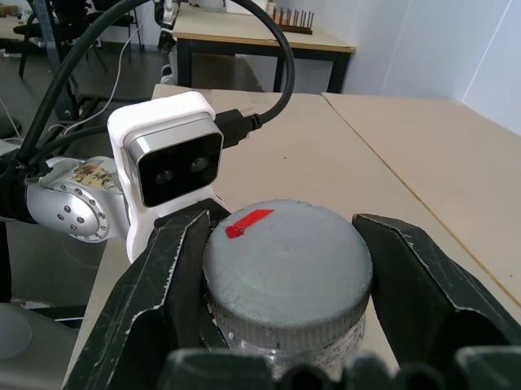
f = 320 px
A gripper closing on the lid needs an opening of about 4.3 cm.
